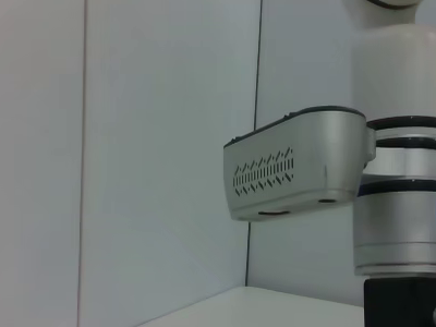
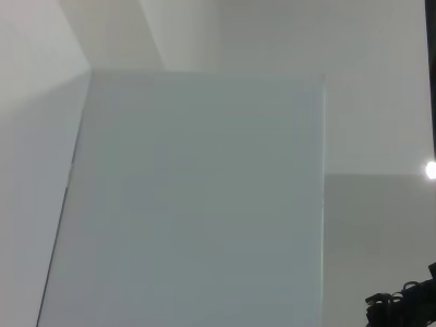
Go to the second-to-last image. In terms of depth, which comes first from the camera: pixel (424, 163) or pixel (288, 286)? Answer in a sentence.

Pixel (424, 163) sits closer.

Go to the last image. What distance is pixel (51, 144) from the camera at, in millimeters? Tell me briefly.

Looks like 963 mm.

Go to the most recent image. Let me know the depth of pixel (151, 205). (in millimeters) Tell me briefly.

About 993 mm.

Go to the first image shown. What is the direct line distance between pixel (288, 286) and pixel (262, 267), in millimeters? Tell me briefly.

About 51 mm.

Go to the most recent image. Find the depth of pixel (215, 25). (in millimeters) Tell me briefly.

2434 mm or so.

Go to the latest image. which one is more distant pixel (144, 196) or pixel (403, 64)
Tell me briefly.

Looks like pixel (403, 64).

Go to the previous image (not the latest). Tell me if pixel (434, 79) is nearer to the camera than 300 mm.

No.

